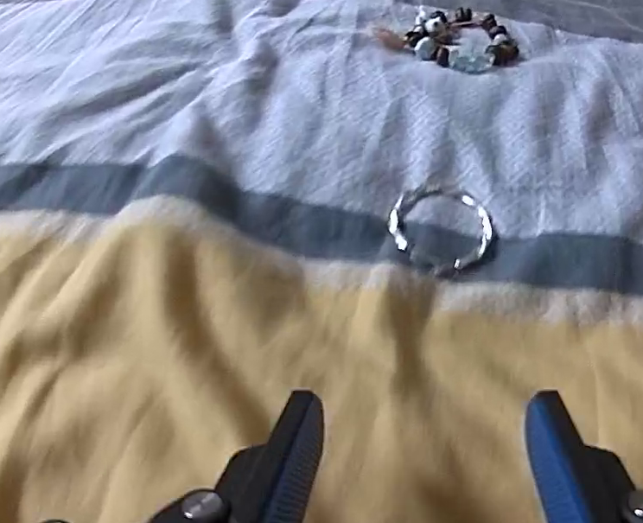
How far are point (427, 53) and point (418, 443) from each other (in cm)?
20.3

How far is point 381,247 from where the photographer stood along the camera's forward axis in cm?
19.2

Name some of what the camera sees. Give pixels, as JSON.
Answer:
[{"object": "silver twisted bracelet", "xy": [442, 232]}, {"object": "dark beaded bracelet", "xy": [463, 39]}]

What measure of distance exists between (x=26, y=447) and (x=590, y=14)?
40.0 cm

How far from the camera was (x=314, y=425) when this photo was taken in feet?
0.36

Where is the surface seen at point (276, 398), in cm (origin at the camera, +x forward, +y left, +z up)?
(15.2, 1.4, -4.0)

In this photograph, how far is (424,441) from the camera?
0.477 ft

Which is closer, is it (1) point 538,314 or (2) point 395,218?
(1) point 538,314

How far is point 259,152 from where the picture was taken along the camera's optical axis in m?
0.22

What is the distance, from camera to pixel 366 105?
0.779ft

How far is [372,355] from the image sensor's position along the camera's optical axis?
16.4 cm

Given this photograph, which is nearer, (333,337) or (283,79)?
(333,337)

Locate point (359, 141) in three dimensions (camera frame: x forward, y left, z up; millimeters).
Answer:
(224, -15, 51)

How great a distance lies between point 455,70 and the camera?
0.26 meters

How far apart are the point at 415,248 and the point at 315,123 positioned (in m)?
0.08

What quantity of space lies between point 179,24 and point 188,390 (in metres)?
0.23

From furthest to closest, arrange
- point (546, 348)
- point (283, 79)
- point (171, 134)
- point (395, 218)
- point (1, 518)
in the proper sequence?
point (283, 79)
point (171, 134)
point (395, 218)
point (546, 348)
point (1, 518)

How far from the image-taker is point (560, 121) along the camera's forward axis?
23.1cm
